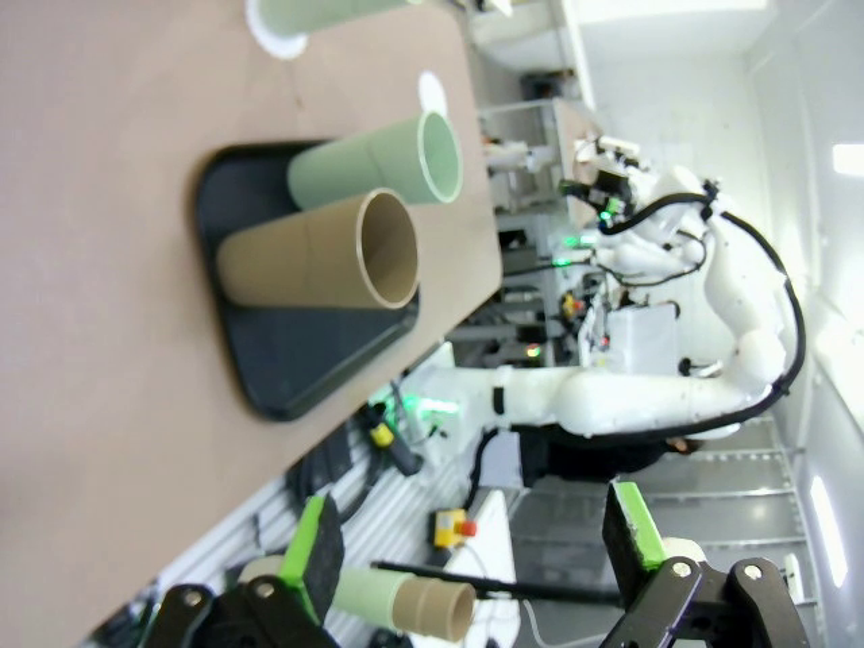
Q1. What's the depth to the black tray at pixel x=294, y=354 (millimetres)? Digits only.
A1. 480

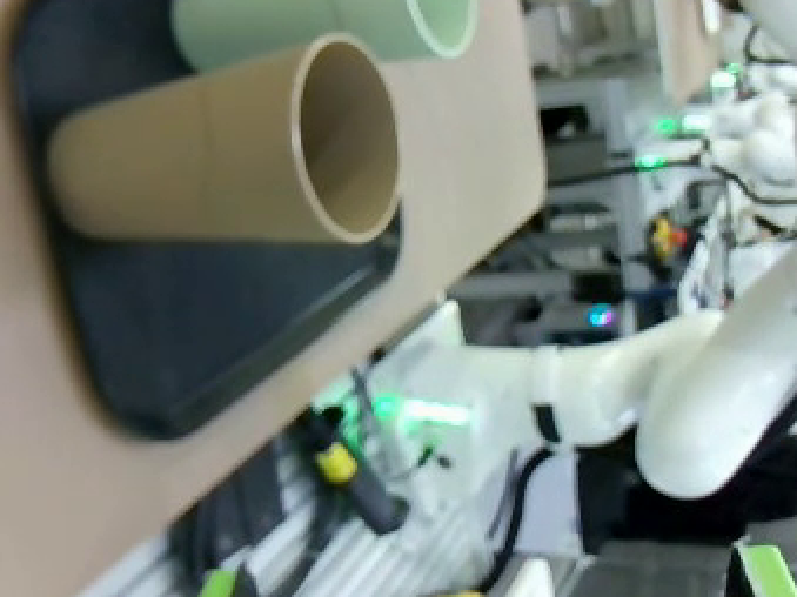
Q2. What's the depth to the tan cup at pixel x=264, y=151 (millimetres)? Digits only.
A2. 316

